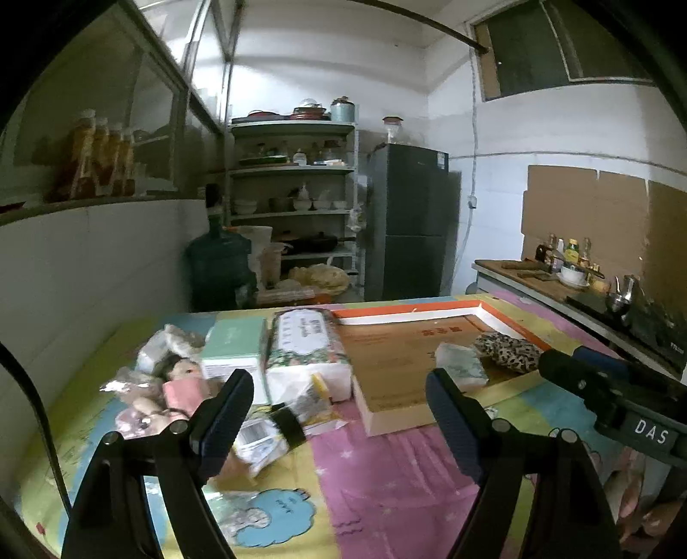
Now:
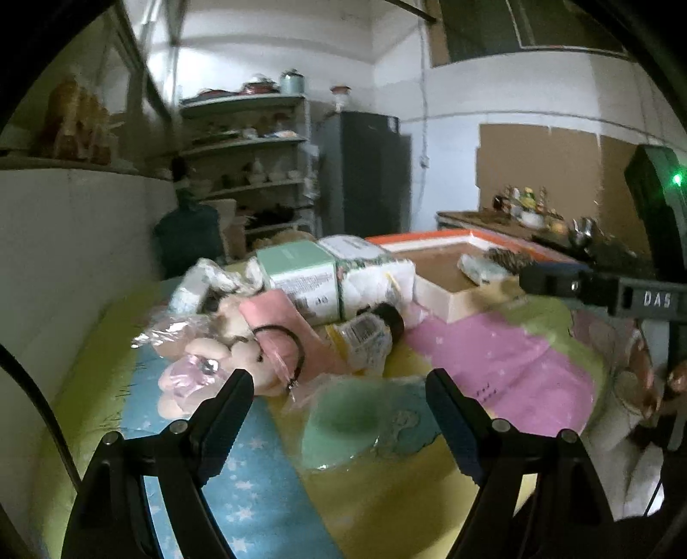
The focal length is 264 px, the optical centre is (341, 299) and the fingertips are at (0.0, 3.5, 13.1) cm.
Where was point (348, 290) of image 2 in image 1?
[272, 383]
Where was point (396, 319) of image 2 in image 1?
[295, 429]
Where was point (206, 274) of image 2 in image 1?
[166, 340]
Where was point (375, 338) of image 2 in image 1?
[262, 443]
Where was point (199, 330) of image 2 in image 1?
[143, 392]
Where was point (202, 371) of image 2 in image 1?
[137, 424]
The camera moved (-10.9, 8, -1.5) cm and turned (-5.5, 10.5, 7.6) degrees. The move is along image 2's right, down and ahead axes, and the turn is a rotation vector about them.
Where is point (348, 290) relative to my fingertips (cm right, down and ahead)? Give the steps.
In image 1: (272, 383)
Lens distortion: small
Corrected for the turn = (272, 383) rotated by (5.5, -10.5, -7.6) degrees = (231, 372)
Disparity in x = 231 - 348 = -117 px
Pixels from centre = 231 - 341 = -110 px
Depth = (focal length · move right - pixels from centre · move ahead) / disparity = (264 · (-10.9) - (-110) · (-1.5)) / (-117) = (-2877.6 - 165) / (-117) = -3042.6 / (-117) = 26.0 cm
Right of the camera = (x - centre x) · depth / focal length = (348 - 341) · 26.0 / 264 = 0.7 cm
Down from the camera = (y - centre y) · depth / focal length = (290 - 299) · 26.0 / 264 = -0.9 cm
From the fingertips = (right, down, depth) - fingertips = (0.7, -0.9, 26.0) - (0.0, 3.5, 13.1) = (0.7, -4.4, 12.9) cm
Would the fingertips close on that exact spot? no
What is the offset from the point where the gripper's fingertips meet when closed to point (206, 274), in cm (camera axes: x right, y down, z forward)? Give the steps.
In image 1: (166, 340)
Lens distortion: too large to triangulate
Depth by eye ≈ 23.5 cm
Right of the camera ≈ -13.2 cm
Down from the camera ≈ -2.5 cm
From the fingertips = (right, down, depth) - fingertips = (-13.2, -2.5, 23.5) - (0.0, 3.5, 13.1) = (-13.2, -6.0, 10.4) cm
Would the fingertips close on that exact spot? no
